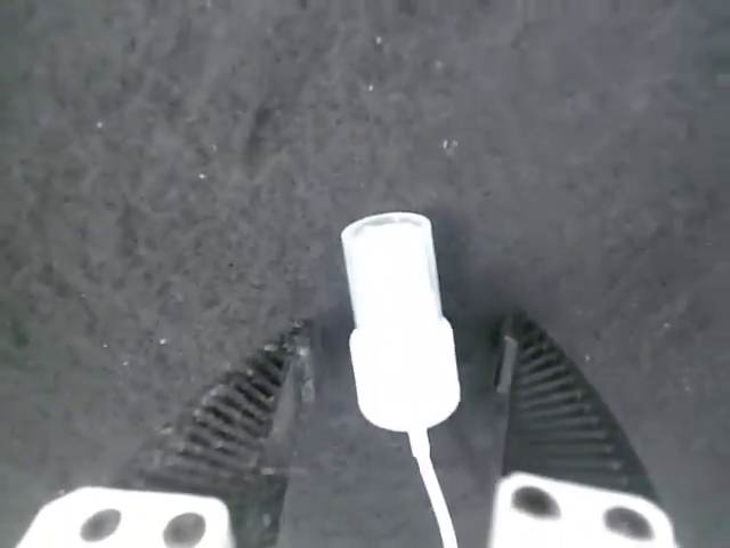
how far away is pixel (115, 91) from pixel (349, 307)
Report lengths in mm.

Estimated: 71 mm.

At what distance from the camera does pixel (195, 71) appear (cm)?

The camera is 10.9 cm from pixel (195, 71).

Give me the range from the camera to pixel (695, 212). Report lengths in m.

0.116 m or so.

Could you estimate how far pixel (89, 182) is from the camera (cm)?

It's about 11.9 cm away.

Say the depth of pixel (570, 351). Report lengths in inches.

Depth: 5.2 in.

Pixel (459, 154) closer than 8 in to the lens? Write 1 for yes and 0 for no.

1

